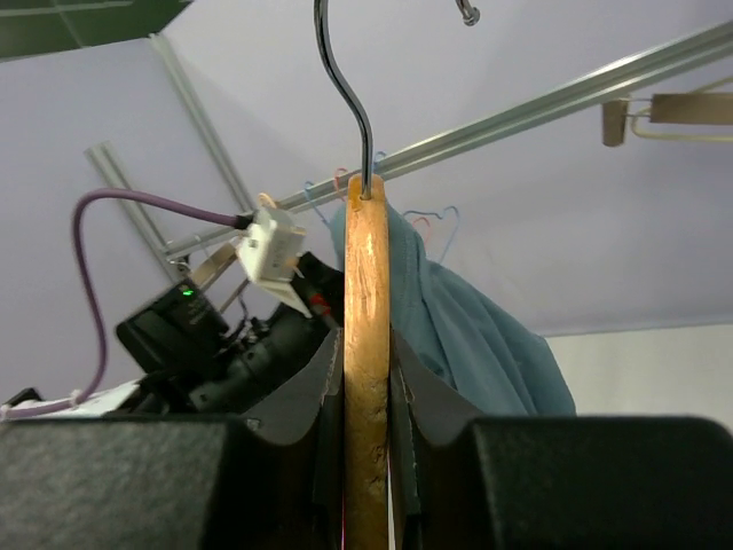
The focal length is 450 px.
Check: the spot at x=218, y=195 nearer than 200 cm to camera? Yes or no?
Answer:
yes
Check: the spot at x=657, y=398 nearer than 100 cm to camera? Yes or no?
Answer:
yes
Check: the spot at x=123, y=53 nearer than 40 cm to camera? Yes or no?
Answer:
no
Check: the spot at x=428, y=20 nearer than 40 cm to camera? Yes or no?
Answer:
no
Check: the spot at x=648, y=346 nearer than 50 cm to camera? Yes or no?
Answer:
no
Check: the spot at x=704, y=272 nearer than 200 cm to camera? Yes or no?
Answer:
yes
